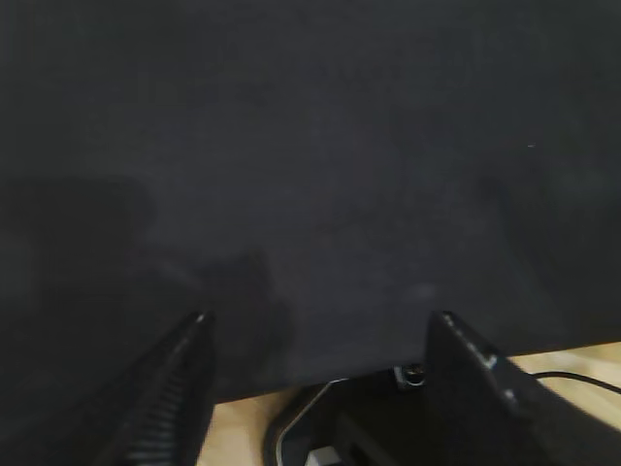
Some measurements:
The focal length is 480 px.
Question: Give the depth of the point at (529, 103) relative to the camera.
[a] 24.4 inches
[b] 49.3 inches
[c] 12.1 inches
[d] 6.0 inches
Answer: c

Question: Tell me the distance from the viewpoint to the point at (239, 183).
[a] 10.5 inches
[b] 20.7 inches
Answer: a

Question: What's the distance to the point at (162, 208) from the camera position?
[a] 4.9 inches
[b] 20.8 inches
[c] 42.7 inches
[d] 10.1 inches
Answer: d

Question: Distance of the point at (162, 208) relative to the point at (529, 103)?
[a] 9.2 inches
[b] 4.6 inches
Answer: a

